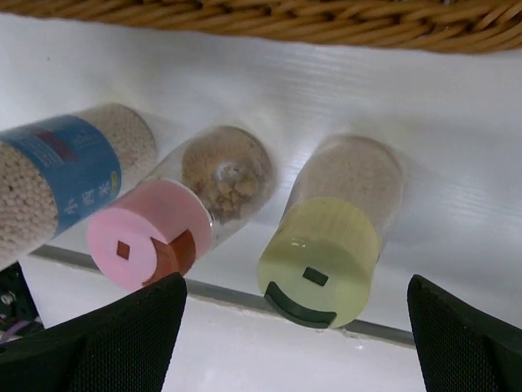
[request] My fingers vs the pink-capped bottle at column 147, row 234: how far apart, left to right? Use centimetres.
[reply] left: 6.4
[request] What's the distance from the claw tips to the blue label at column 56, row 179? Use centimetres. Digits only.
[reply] 13.7
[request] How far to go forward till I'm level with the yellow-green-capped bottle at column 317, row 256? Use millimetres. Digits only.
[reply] 8
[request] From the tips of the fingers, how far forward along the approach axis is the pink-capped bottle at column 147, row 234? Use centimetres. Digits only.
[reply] 2.4
